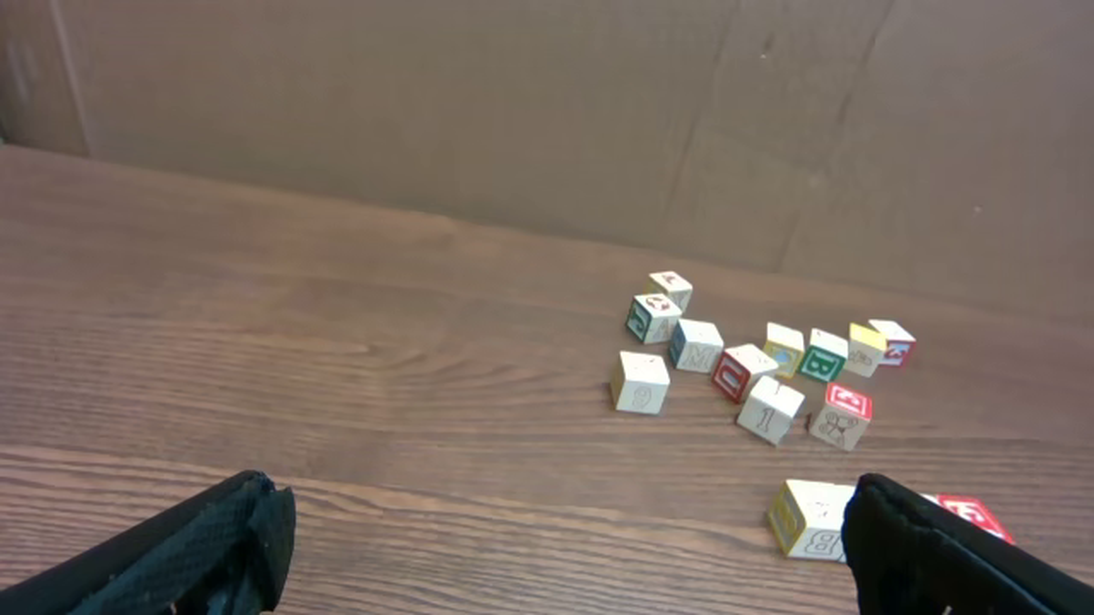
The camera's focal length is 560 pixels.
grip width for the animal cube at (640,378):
38 mm
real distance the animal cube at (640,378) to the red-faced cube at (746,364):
90 mm
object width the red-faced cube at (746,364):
40 mm
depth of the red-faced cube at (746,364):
398 mm
